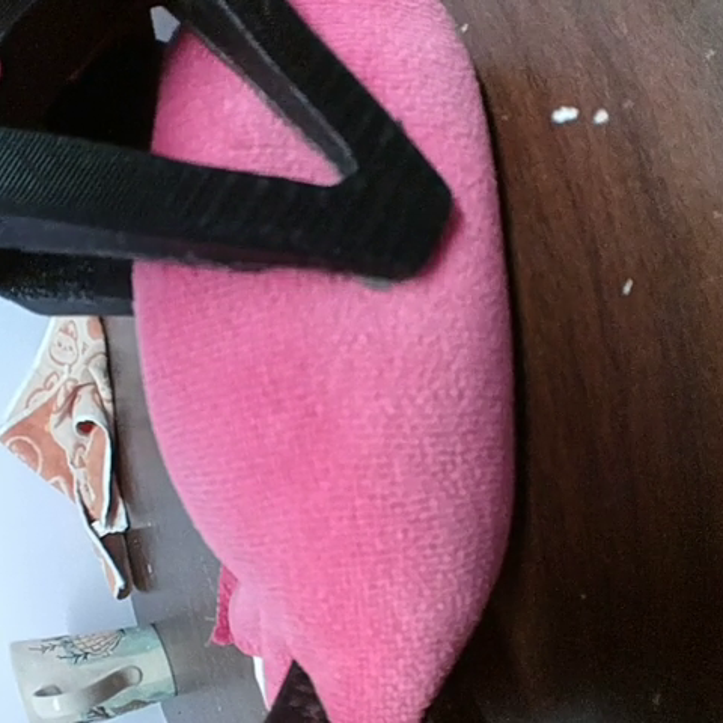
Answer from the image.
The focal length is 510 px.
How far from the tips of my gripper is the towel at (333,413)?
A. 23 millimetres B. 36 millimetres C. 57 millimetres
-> C. 57 millimetres
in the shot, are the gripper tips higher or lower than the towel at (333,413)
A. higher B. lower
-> B. lower
